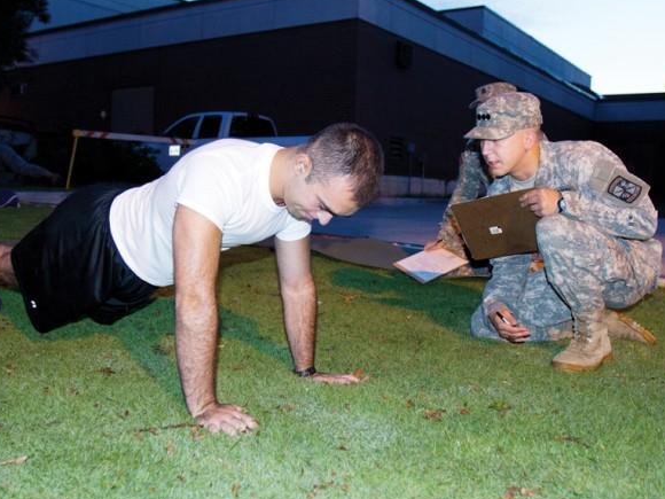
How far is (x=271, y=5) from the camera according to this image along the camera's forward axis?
19601mm

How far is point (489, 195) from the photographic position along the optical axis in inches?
150

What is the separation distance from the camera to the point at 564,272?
3.38 metres

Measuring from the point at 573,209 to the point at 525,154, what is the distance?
0.35m

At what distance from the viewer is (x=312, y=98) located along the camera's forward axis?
751 inches

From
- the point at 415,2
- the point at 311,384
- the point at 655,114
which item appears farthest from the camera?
the point at 655,114

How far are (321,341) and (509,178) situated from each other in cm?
126

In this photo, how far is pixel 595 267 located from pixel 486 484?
161 cm

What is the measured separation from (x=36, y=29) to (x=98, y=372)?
27.7 metres

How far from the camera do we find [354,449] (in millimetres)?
2269

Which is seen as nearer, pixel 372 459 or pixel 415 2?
pixel 372 459

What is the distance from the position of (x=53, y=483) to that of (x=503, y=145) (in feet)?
7.88

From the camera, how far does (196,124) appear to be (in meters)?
16.8

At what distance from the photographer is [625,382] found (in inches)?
124

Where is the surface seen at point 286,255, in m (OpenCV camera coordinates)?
(-0.18, 0.02, 2.93)

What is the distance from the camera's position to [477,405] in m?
2.74

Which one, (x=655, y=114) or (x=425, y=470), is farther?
(x=655, y=114)

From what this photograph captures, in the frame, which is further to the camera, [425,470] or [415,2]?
[415,2]

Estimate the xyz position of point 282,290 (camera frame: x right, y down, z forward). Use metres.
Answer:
(-0.20, 0.17, 3.00)

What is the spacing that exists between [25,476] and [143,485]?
322mm

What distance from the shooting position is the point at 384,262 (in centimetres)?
615

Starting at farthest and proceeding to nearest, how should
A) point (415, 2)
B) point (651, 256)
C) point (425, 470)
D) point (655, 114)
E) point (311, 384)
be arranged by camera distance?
point (655, 114) → point (415, 2) → point (651, 256) → point (311, 384) → point (425, 470)

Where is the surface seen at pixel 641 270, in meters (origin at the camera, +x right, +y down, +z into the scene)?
(1.45, 0.10, 3.53)
